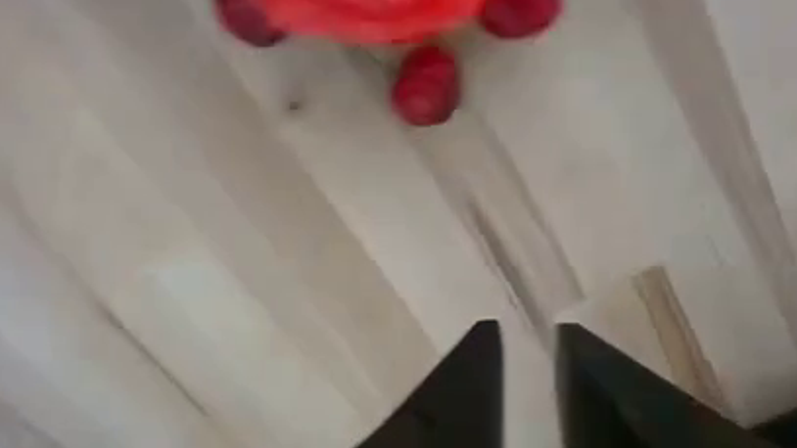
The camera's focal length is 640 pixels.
Shift the hand to face the small red berry at (239, 14): how much over and up or down? Before approaching the small red berry at (239, 14), the arm must first move 75 millimeters left and 52 millimeters up.
on the wrist cam picture how far up or down is the red fruit at (521, 4) from where the fingers aim To line the gripper up with the red fruit at (521, 4) in its own frame, it must move 54 millimeters up.
find the forward offset of the small red berry at (239, 14) from the fingertips along the gripper's pointing direction The forward distance from the fingertips along the approach axis to the small red berry at (239, 14) is 83 millimeters.
